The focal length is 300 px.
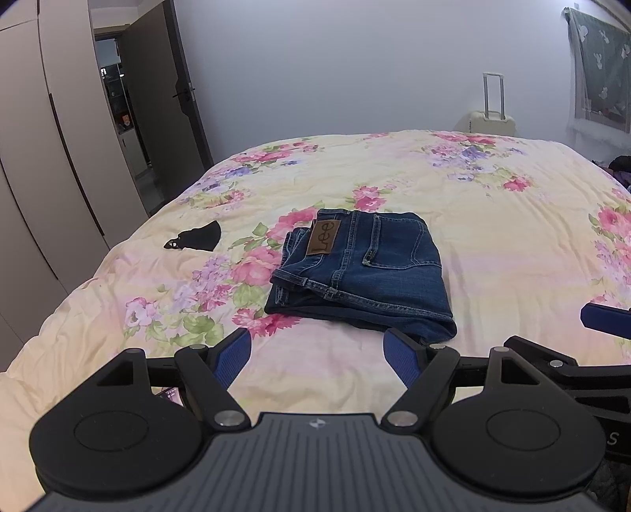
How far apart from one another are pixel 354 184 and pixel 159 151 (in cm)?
253.3

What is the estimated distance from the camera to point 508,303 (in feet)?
1.208

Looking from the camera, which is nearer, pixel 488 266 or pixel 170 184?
pixel 488 266

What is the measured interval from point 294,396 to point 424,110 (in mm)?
2264

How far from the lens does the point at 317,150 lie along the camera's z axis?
1079mm

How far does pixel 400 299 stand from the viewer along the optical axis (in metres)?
0.380

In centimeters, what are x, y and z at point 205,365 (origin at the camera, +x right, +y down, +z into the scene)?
(-3.5, 3.3, 8.4)

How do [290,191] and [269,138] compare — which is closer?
[290,191]

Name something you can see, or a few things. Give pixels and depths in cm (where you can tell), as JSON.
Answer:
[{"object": "wardrobe", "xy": [43, 166]}, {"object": "small black cloth", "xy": [197, 239], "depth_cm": 66.0}, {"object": "pale suitcase", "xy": [493, 118], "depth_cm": 166.5}, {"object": "floral bed cover", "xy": [493, 221], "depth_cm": 53.4}, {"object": "open door", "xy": [158, 110], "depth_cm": 216.6}]

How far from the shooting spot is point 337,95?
6.700 ft

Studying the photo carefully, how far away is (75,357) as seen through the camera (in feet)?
1.230

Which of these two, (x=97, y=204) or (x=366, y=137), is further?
(x=97, y=204)

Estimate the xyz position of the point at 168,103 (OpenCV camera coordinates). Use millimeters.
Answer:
(-1302, -1403, 2084)

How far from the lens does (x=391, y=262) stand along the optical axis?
1.435 feet

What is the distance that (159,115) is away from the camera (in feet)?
7.208

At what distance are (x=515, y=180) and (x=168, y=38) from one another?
261.3 centimetres

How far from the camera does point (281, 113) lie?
87.91 inches
